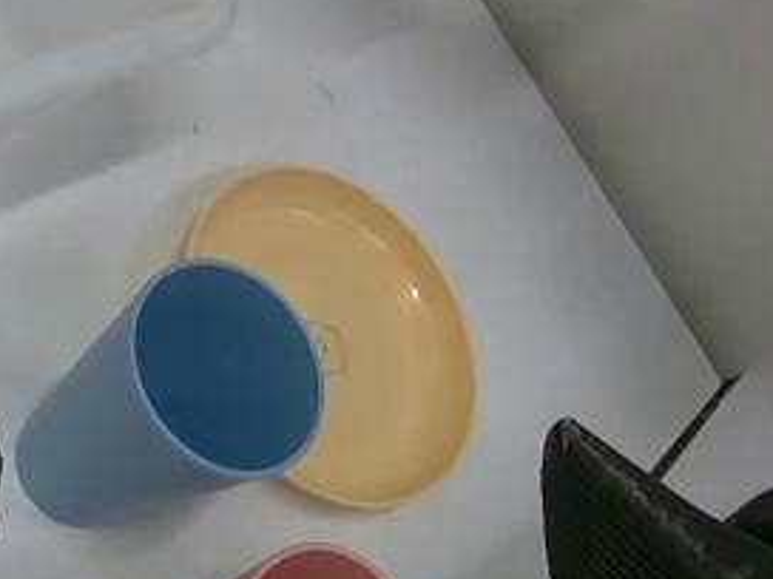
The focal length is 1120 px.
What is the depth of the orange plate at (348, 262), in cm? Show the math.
Actual span ~ 19.8 cm
Opposite edges: (275, 170), (417, 492)
Span in the image = sqrt((417 - 275)**2 + (492 - 170)**2) = 352 px
Distance from the camera = focal length * actual span / span in the image = 1120 * 19.8 / 352 = 63.0 cm
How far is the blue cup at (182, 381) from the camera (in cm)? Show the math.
Actual span ~ 12.8 cm
Opposite edges: (25, 426), (312, 345)
Span in the image = sqrt((312 - 25)**2 + (426 - 345)**2) = 298 px
Distance from the camera = focal length * actual span / span in the image = 1120 * 12.8 / 298 = 48.1 cm
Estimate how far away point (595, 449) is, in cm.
12.9
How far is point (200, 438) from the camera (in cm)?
47.3
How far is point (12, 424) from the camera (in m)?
0.49
